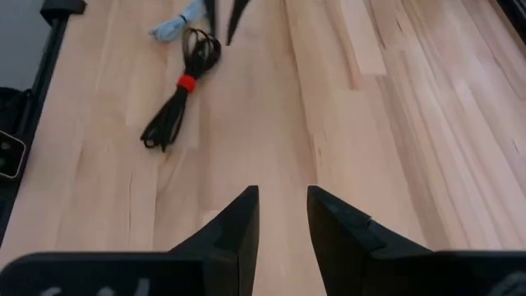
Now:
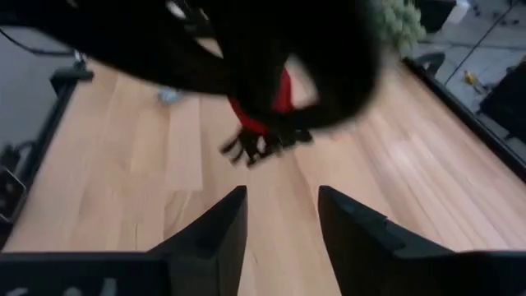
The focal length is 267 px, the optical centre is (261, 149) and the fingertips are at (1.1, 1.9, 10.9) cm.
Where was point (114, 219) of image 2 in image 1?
[109, 180]
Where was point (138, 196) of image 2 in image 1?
[132, 154]
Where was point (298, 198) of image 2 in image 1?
[300, 162]
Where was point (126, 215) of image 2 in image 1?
[120, 176]
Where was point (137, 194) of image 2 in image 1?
[132, 152]
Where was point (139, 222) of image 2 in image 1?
[133, 184]
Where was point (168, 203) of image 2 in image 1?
[161, 163]
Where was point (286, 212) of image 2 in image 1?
[284, 177]
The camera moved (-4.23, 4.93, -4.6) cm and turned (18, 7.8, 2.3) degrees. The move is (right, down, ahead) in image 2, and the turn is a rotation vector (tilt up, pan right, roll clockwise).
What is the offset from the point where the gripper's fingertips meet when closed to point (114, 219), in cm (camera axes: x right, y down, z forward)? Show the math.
Match in image 1: (109, 180)
Lens distortion: small
Without the rotation = (109, 180) rotated by (-18, -7.8, -2.3) degrees = (40, 288)
Disparity in x = 40 - 114 = -74 px
Pixels from centre = 40 - 261 = -221 px
Depth = (focal length * move right - pixels from centre * move ahead) / disparity = (267 * (-4.23) - (-221) * (-4.6)) / (-74) = (-1129.41 - 1016.6) / (-74) = -2146.01 / (-74) = 29.0 cm
Right of the camera: about -16.1 cm
Down from the camera: about 7.6 cm
From the fingertips = (right, down, depth) - fingertips = (-16.1, 7.6, 29.0) - (1.1, 1.9, 10.9) = (-17.2, 5.7, 18.1) cm
If I closed now, would that point be between the fingertips? no
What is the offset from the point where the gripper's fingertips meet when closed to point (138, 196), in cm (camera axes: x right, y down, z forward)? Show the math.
Match in image 1: (132, 154)
Lens distortion: small
Without the rotation = (132, 154) rotated by (-18, -7.8, -2.3) degrees = (75, 253)
Disparity in x = 75 - 138 = -63 px
Pixels from centre = 75 - 261 = -186 px
Depth = (focal length * move right - pixels from centre * move ahead) / disparity = (267 * (-4.23) - (-186) * (-4.6)) / (-63) = (-1129.41 - 855.6) / (-63) = -1985.01 / (-63) = 31.5 cm
Right of the camera: about -14.7 cm
Down from the camera: about 5.5 cm
From the fingertips = (right, down, depth) - fingertips = (-14.7, 5.5, 31.5) - (1.1, 1.9, 10.9) = (-15.8, 3.6, 20.6) cm
If I closed now, would that point be between the fingertips? no
